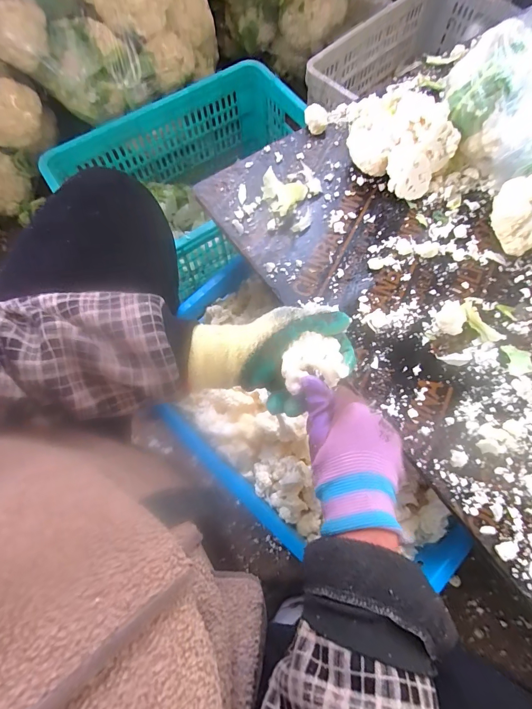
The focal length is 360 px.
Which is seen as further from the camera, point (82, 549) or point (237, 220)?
point (237, 220)

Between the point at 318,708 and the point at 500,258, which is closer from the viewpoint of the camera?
the point at 318,708

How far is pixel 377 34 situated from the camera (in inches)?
34.49

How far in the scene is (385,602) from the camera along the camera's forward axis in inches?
9.69

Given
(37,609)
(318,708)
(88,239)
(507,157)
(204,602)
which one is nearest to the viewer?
(37,609)

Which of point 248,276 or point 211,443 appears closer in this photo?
point 211,443

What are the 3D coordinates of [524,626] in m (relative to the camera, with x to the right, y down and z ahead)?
(0.489, 0.513, 0.680)

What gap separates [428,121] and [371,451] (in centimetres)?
46.7

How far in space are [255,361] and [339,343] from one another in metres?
0.092

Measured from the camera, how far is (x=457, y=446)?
415 mm

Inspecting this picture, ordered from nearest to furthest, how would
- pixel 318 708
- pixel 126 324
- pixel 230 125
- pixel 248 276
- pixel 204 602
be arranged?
pixel 318 708 → pixel 204 602 → pixel 126 324 → pixel 248 276 → pixel 230 125

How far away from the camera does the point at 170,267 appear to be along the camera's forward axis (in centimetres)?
43.2

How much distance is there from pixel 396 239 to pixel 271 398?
1.023ft

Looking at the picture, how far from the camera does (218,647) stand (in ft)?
0.816

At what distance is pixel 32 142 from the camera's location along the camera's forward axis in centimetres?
101.6

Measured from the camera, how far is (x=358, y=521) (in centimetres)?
27.8

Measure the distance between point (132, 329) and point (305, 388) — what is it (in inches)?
6.38

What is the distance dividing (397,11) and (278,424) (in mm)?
1028

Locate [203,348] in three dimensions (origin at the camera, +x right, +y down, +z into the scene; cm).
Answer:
(-5.7, -0.5, 33.2)

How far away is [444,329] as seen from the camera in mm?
449

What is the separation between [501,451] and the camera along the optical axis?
1.344 ft

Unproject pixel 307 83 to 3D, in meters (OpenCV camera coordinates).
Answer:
(0.093, -0.601, 0.800)

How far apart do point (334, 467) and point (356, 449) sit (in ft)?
0.077
